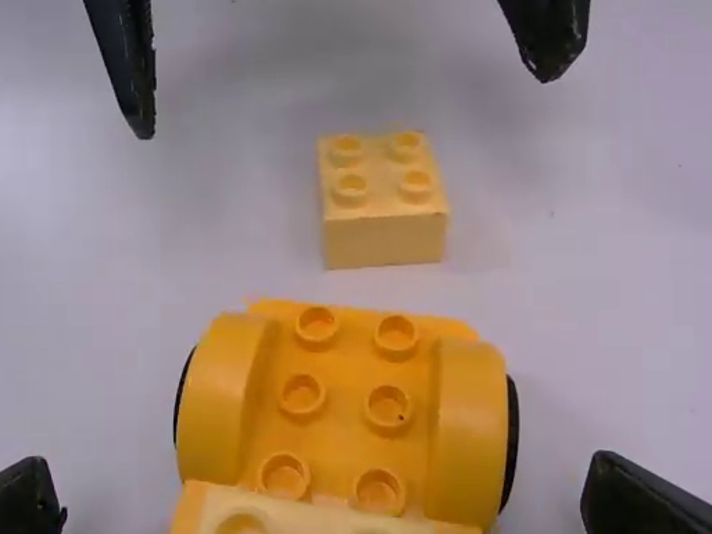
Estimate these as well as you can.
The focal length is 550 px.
Operator: if the hand moves 9 cm straight ahead, does it still fall short of the block at pixel 385,204
Write 1 for yes and 0 for no.
Robot: 0
Operator: Estimate the sideways and vertical offset of the block at pixel 385,204 from the gripper's line of sight. I need it in cm. Positive means left and down.
Robot: -1.7, -3.1
